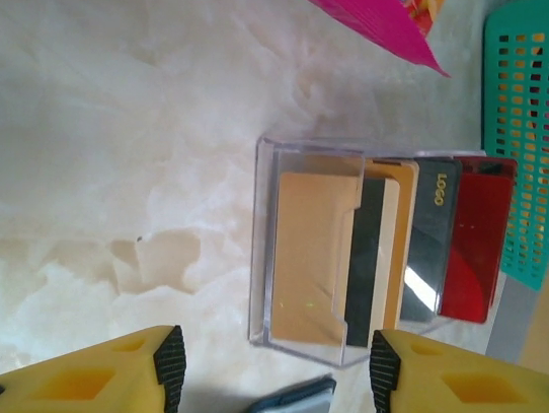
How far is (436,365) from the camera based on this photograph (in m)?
0.071

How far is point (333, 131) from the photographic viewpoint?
224 mm

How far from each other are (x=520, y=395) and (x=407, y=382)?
17 millimetres

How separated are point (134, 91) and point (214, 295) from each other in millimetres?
95

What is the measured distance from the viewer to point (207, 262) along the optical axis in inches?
6.97

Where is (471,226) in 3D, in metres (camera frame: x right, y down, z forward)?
(0.105, 0.011, 0.211)

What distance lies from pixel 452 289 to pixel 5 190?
211 mm

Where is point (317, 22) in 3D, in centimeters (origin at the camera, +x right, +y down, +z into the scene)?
(2.2, -9.2, 19.7)

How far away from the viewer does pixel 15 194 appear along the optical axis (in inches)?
4.68

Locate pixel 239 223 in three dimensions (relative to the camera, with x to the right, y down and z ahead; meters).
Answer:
(-0.016, 0.008, 0.186)

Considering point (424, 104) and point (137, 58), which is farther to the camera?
point (424, 104)

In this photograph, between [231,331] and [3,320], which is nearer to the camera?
[3,320]

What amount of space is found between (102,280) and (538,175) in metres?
0.381

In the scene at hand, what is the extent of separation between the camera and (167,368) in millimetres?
82

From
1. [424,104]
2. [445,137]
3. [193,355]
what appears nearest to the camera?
[193,355]

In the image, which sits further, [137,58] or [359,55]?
[359,55]

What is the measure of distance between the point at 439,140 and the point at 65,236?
0.291 metres

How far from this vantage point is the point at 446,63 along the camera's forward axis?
309 millimetres

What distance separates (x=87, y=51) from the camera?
4.93 inches

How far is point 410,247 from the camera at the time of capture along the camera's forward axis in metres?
0.200

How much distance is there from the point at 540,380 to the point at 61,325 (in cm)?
13.7

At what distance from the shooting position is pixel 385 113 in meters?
0.259

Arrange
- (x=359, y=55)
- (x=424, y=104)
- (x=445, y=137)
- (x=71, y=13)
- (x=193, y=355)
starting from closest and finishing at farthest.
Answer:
(x=71, y=13)
(x=193, y=355)
(x=359, y=55)
(x=424, y=104)
(x=445, y=137)
